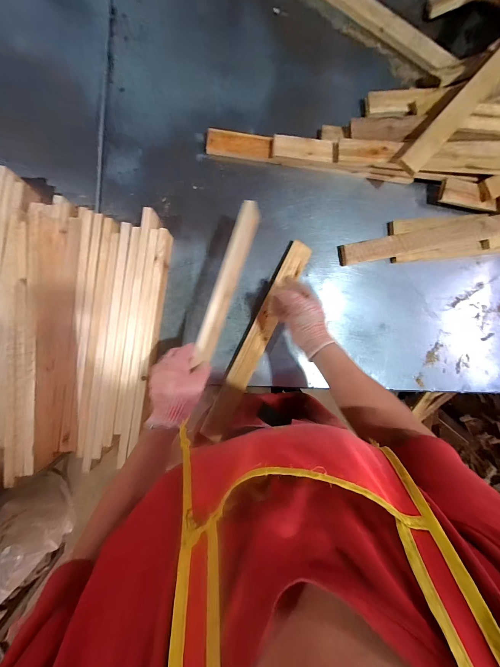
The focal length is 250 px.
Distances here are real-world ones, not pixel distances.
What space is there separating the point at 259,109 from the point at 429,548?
84.0 centimetres

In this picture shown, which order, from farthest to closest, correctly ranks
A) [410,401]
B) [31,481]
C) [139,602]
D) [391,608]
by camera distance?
1. [410,401]
2. [31,481]
3. [139,602]
4. [391,608]

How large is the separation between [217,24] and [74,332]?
792 millimetres

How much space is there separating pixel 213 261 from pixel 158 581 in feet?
1.802

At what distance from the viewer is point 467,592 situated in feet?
0.479

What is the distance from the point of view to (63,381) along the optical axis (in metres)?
0.519

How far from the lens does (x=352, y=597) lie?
0.156 m

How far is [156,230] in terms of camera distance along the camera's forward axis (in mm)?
530

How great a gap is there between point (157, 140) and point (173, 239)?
23.9 centimetres

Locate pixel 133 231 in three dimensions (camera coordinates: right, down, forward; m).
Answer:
(-0.245, -0.216, 0.528)

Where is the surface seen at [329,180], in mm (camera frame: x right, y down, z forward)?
(200, -383, 627)

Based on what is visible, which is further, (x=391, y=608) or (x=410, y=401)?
(x=410, y=401)

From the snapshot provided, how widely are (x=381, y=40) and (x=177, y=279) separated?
80.8 centimetres

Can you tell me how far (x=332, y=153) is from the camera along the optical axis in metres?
0.578

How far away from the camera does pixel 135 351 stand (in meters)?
0.528

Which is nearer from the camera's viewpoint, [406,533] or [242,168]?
[406,533]

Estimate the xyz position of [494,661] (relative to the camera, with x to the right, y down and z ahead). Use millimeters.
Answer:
(123, 164, 125)

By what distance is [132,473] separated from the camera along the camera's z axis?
1.230 ft

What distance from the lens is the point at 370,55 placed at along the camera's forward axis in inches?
24.80

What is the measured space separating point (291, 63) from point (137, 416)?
91.7 cm

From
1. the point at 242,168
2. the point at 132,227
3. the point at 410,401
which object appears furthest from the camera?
the point at 410,401

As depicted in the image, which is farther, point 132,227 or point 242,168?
point 242,168

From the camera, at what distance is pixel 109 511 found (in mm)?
345
